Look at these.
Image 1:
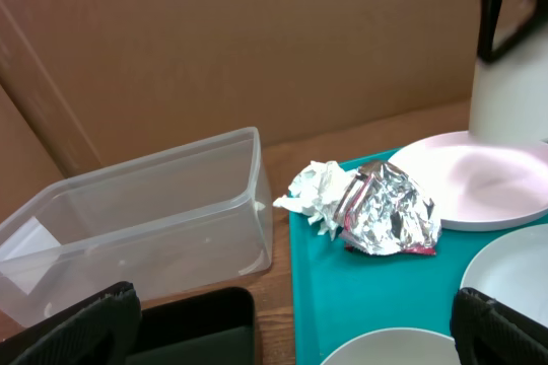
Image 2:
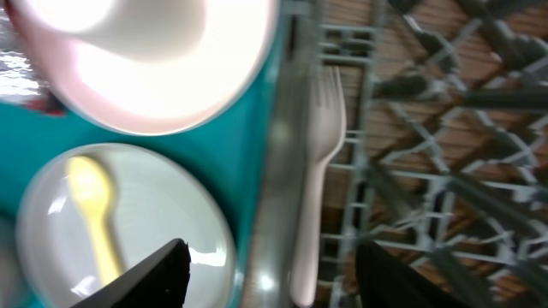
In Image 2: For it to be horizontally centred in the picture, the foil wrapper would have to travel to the right.
